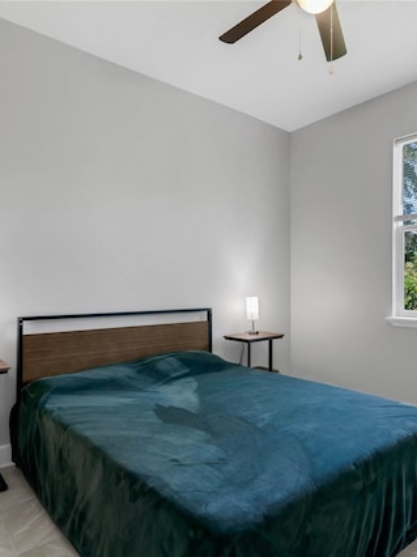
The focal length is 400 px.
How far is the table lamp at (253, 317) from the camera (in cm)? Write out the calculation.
Edge pixels: (252, 296), (252, 334)
Actual size ≈ 35.1 cm
Size in the image = 334 − 296 = 38 px
Depth = focal length × actual size ÷ size in the image = 400 × 35.1 ÷ 38 = 369.5 cm
